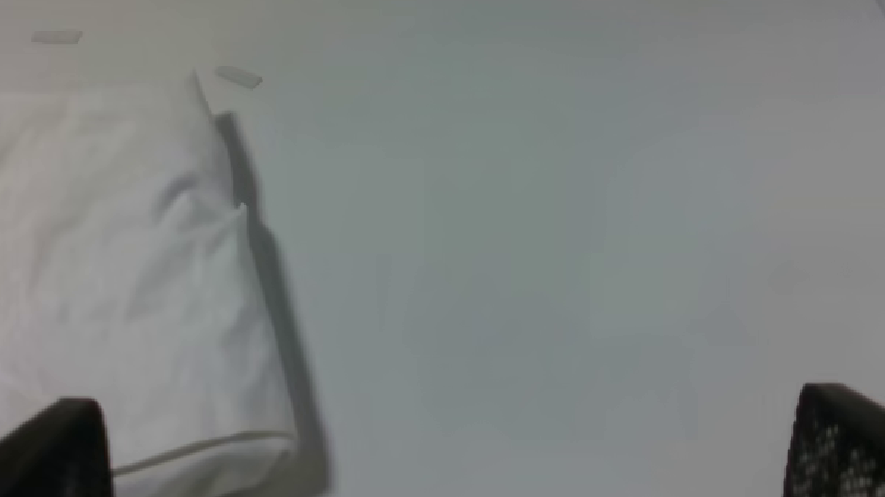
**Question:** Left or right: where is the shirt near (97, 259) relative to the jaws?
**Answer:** left

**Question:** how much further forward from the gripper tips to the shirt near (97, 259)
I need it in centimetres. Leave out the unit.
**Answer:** 28.2

